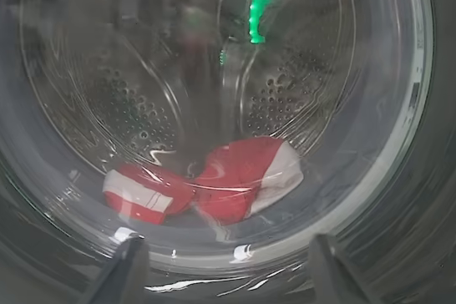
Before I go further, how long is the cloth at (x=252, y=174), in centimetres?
10.9 cm

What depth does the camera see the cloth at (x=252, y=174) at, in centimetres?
40.2 cm

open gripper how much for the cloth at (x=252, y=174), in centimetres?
7.2 cm

